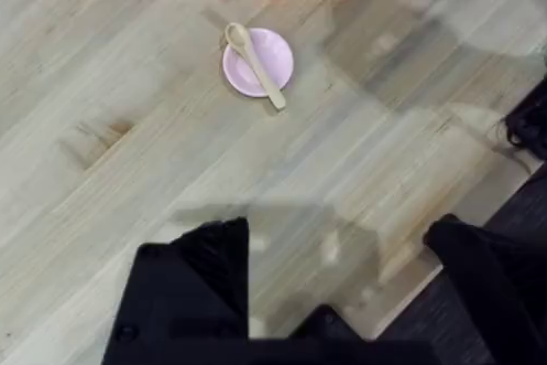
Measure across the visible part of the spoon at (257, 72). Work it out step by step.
True size ≈ 11.4 cm
Endpoints: (230, 23), (278, 110)
Apparent size = sqrt((278 - 230)^2 + (110 - 23)^2) = 99 px
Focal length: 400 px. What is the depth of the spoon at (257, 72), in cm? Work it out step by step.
Distance = focal length * true size / apparent size = 400 * 11.4 / 99 = 46.1 cm
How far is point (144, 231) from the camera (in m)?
0.440
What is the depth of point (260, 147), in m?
0.454
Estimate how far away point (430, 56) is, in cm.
47.2
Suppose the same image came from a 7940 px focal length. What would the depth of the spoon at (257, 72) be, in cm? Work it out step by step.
Distance = focal length * true size / apparent size = 7940 * 11.4 / 99 = 914.3 cm
